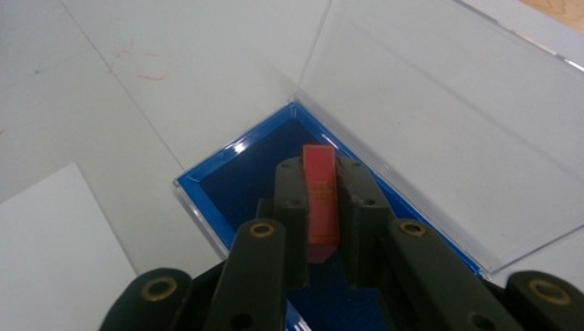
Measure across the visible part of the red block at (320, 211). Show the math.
Real size ≈ 4.1 cm
Opposite edges: (318, 146), (323, 261)
Apparent size = √((323 − 318)² + (261 − 146)²) = 115 px
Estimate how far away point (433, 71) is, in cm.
21.4
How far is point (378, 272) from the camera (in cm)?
7.7
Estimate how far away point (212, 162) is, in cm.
16.1
